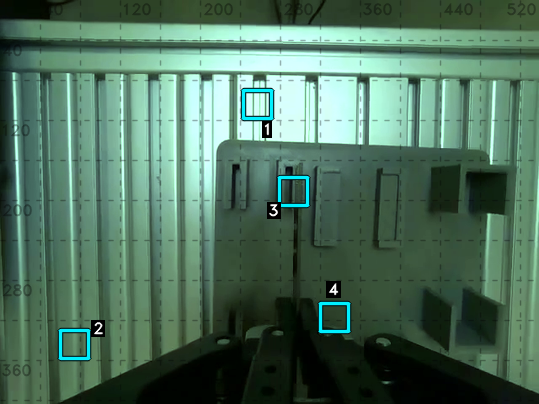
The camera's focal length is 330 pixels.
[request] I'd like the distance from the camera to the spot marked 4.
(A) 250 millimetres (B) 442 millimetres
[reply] A
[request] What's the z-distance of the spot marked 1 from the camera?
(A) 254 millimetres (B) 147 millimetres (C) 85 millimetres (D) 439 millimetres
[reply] A
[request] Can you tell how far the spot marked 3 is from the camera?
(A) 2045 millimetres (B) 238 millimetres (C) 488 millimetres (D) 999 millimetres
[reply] B
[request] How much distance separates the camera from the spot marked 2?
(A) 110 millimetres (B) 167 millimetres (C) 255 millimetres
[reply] C
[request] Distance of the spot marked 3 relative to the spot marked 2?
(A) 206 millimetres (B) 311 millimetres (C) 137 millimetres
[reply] A
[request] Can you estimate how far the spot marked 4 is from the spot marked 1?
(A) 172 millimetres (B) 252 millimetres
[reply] A
